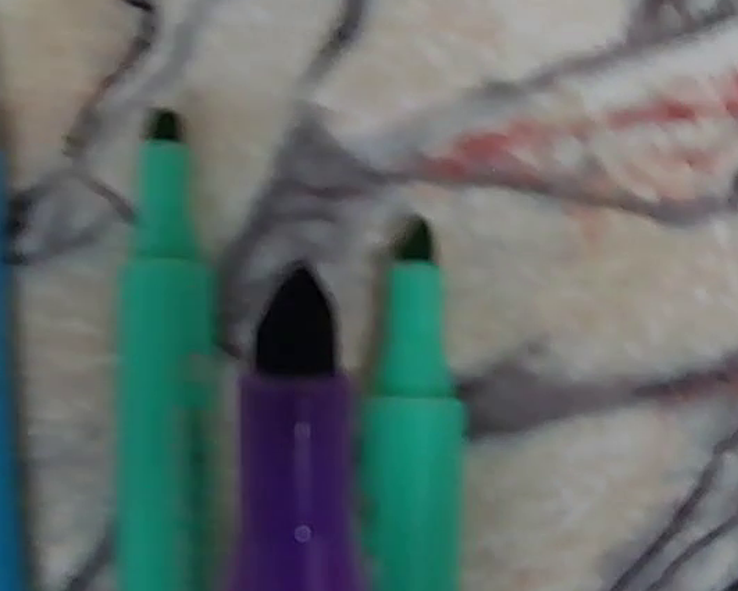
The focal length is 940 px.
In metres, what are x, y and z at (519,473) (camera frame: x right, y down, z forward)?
(0.023, 0.027, 0.139)

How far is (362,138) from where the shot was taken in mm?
150

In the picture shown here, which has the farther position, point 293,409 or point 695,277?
point 695,277

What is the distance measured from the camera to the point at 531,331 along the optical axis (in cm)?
14.2

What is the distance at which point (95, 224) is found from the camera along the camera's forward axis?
15.2cm

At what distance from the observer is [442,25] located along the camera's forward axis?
0.152 metres

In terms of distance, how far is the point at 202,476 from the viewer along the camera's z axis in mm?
133

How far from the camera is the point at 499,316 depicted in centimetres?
14.3

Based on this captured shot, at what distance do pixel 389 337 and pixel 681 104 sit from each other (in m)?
0.062

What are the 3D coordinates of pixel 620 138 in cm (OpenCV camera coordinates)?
(4.1, -2.5, 14.6)

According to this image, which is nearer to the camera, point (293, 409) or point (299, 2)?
point (293, 409)

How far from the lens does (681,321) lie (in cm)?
14.0

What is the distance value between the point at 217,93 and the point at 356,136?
0.025 metres

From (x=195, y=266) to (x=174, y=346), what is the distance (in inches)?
0.49

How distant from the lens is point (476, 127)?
149 mm

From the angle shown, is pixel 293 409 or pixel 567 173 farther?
pixel 567 173

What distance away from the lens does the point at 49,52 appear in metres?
0.158

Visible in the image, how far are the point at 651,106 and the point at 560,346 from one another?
4.3cm

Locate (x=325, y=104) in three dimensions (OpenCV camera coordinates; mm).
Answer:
(-7, -31, 152)

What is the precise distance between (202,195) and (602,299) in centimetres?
6.6
